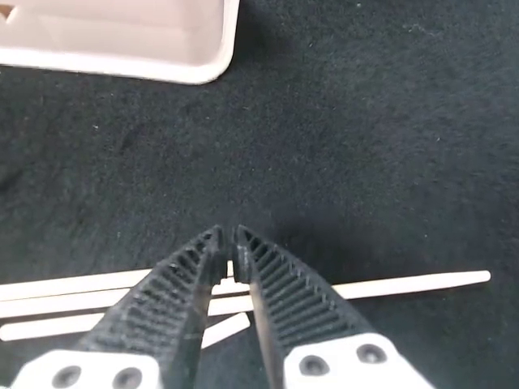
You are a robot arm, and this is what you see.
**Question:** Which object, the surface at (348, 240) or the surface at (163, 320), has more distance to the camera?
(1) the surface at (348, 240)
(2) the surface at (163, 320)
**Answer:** (1) the surface at (348, 240)

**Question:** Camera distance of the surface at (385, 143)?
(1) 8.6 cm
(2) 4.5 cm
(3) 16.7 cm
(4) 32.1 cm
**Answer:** (3) 16.7 cm

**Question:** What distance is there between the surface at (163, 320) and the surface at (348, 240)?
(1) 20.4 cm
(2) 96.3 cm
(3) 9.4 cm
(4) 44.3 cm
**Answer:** (3) 9.4 cm

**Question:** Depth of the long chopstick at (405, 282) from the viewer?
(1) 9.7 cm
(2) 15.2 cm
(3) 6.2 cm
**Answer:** (2) 15.2 cm

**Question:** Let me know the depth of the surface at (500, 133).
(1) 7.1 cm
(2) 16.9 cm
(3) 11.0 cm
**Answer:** (2) 16.9 cm

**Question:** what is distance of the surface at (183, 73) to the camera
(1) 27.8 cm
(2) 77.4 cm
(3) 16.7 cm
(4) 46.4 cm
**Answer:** (3) 16.7 cm

